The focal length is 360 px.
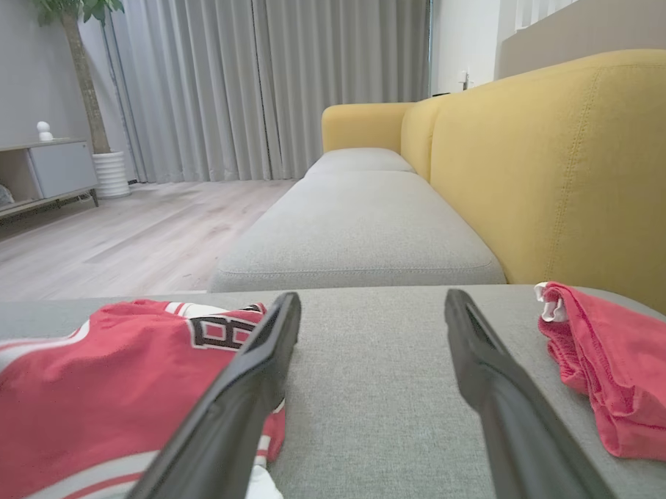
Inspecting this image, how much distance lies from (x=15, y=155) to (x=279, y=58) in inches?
84.18

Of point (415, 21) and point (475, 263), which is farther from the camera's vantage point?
point (415, 21)

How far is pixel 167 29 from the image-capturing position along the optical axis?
11.251ft

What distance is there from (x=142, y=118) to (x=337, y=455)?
163.74 inches

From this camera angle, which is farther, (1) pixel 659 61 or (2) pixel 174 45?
(2) pixel 174 45

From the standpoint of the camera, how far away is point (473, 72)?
1.968m

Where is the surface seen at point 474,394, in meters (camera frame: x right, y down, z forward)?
(0.032, 0.033, 0.078)

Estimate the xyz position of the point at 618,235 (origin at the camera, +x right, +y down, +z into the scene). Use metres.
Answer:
(0.439, -0.024, 0.515)

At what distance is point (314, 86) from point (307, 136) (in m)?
0.451

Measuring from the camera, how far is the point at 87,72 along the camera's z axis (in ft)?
9.844

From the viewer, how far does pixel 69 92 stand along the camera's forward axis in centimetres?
307.7

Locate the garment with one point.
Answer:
(80, 391)

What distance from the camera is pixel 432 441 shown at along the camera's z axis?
0.226 m

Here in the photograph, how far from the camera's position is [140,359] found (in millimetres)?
253

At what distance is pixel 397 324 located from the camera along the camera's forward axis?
14.28 inches

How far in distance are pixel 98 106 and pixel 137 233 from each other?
1601 mm

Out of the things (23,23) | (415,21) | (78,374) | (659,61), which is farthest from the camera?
(415,21)

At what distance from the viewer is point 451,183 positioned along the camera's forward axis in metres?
1.156
